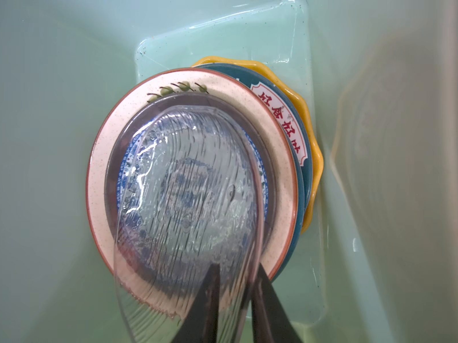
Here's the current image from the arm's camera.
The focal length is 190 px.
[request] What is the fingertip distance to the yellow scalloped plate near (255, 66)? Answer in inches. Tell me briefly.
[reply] Close to 6.2in.
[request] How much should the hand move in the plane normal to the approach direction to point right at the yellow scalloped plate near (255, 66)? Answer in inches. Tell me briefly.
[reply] You'd move 0.8in right and 3.3in up.
